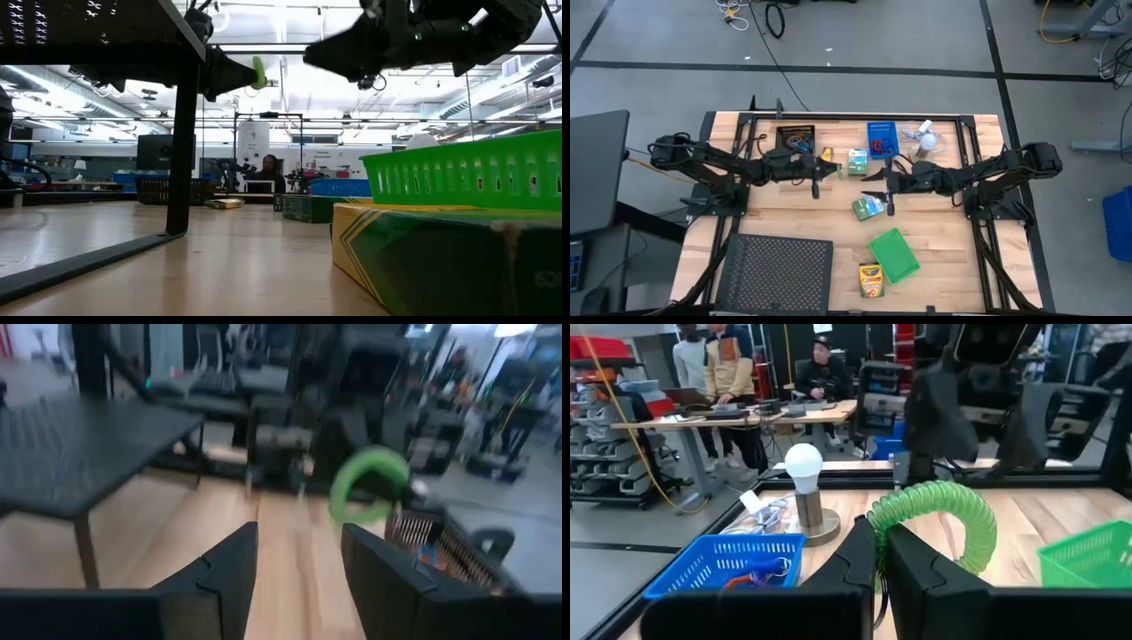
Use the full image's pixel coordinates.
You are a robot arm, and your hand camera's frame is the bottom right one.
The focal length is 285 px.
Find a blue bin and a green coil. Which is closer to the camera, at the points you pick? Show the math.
Blue bin: pixel (720, 565), depth ≈ 40.1 cm
Green coil: pixel (879, 525), depth ≈ 9.7 cm
Compare the depths: 9.7 < 40.1
Closer: green coil
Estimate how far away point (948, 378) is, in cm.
19.7
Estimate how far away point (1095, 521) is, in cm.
45.2
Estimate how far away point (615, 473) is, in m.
2.292
